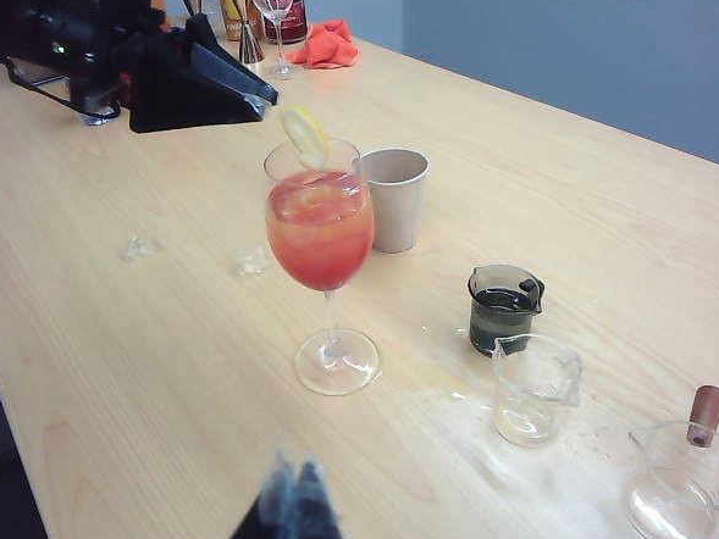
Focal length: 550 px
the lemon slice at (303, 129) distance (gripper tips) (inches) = 12
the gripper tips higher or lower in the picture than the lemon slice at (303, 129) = lower
